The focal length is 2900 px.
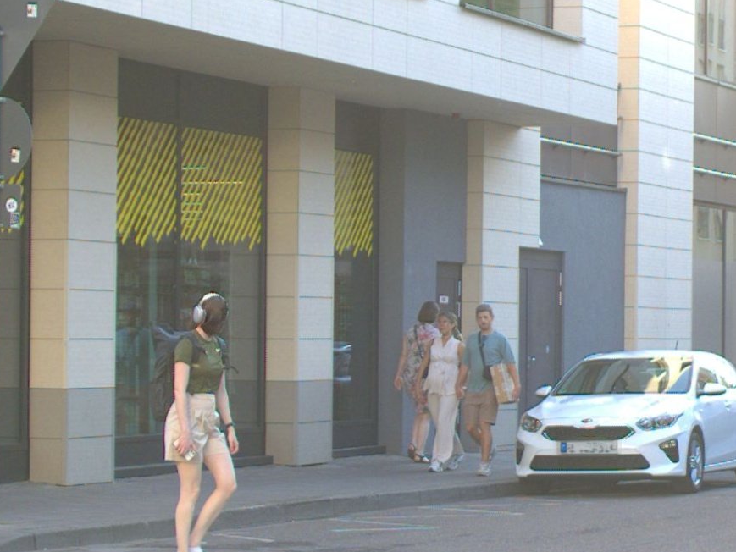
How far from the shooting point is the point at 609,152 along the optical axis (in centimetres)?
3822

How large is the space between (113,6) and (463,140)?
11184 mm

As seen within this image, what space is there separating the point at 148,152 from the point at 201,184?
136 cm

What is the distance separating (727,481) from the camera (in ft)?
93.9

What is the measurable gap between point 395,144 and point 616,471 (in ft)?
19.0

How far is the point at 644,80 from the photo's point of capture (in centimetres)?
3975

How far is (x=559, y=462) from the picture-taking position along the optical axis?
2842 cm

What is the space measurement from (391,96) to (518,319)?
278 cm

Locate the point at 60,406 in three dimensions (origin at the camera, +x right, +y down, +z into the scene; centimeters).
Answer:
(-265, 112, 2522)

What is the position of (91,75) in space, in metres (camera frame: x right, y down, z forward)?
(-2.38, -1.72, 25.25)

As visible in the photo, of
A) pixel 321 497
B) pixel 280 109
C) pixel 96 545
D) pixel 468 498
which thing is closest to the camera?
pixel 96 545

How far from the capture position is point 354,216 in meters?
30.3

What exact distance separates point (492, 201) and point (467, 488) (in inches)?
294

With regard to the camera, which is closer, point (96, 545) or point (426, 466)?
point (96, 545)

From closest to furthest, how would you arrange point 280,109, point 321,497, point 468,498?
point 321,497
point 468,498
point 280,109

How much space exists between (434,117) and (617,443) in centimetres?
579

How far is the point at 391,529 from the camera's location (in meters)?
22.9

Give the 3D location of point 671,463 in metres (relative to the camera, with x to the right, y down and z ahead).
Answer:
(2.92, 1.79, 27.86)

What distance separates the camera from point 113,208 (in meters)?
25.4

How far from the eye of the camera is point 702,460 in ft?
92.0

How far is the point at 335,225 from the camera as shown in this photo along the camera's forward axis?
29847 mm

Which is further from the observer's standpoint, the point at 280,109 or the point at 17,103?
the point at 280,109

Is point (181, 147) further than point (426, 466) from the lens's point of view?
No
